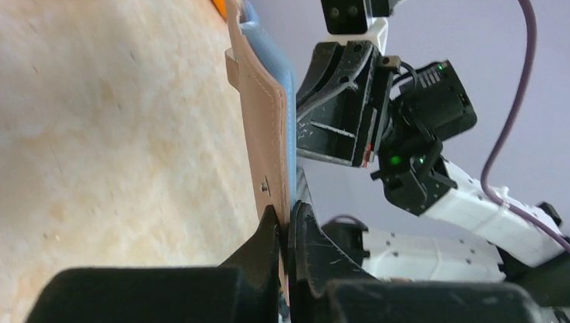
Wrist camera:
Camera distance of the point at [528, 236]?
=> about 40.2 centimeters
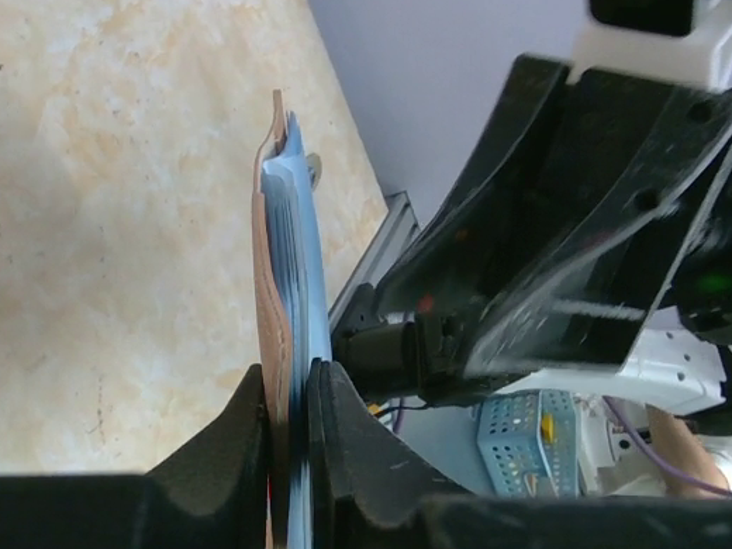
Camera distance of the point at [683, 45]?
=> about 23.6 centimeters
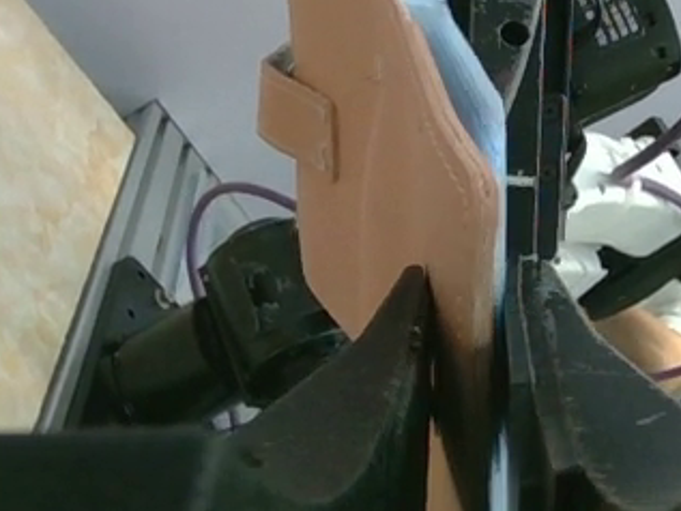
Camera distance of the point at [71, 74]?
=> about 67.7 centimeters
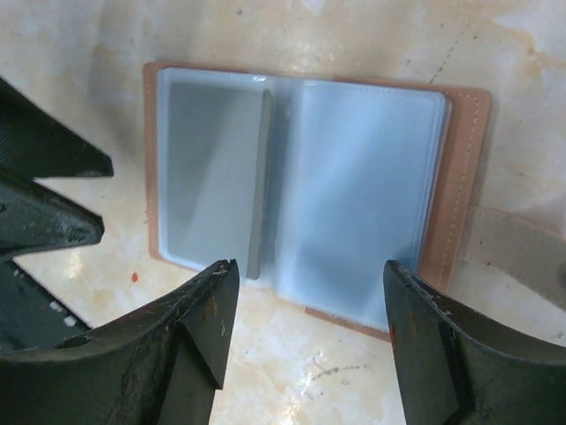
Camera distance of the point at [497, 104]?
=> about 12.8 centimeters
